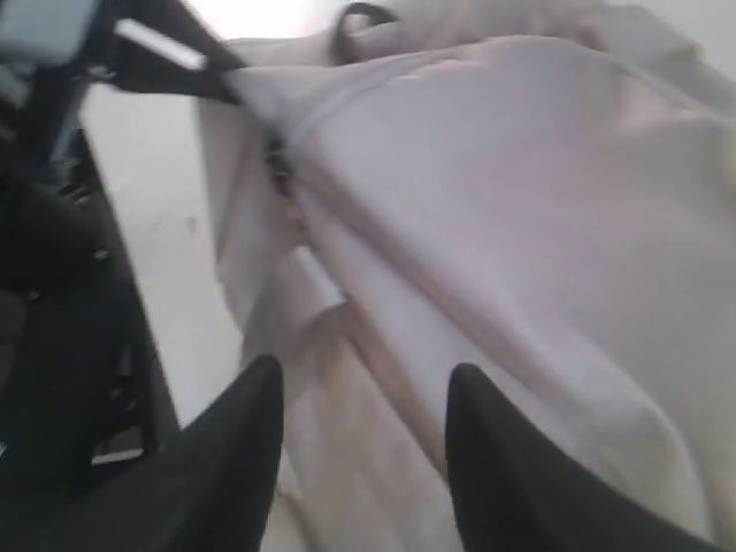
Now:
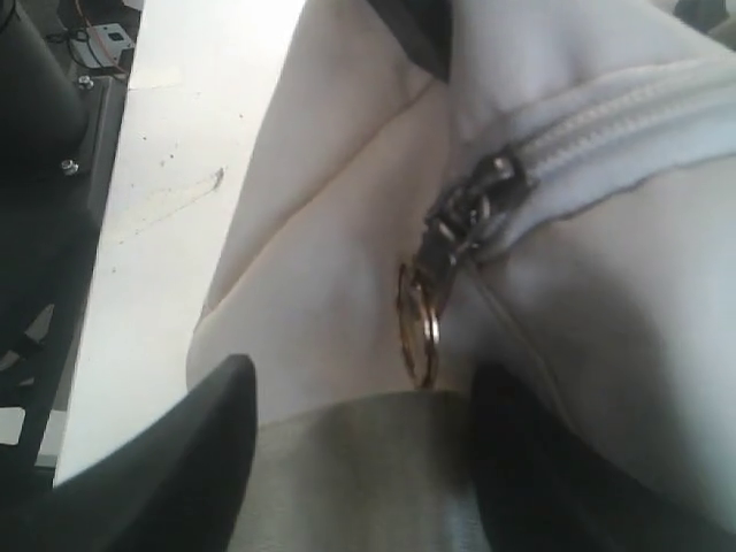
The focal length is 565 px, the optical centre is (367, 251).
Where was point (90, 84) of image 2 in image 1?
[86, 202]
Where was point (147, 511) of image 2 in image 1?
on the gripper
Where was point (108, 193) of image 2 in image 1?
[128, 261]
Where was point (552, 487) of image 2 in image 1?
on the gripper
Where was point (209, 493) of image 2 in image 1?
on the gripper
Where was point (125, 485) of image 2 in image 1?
on the gripper
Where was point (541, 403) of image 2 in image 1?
on the gripper
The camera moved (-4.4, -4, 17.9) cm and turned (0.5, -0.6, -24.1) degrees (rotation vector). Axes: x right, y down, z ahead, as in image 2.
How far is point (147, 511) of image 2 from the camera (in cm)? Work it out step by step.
Match in image 1: it moves with the camera, so can't triangulate
Depth by eye ≈ 6.4 cm
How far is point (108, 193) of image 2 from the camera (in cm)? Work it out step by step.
Match in image 1: (128, 261)
Lens distortion: small
Without the rotation = (128, 261) rotated by (-0.5, 0.6, 24.1) degrees = (151, 169)
Disparity in x = 151 - 108 = 43 px
Pixels from centre = 151 - 367 = -216 px
Depth = (focal length × move right - pixels from centre × move ahead) / disparity = (565 × (-4.4) - (-216) × 17.9) / 43 = (-2486 - (-3866.4)) / 43 = 1380.4 / 43 = 32.1 cm
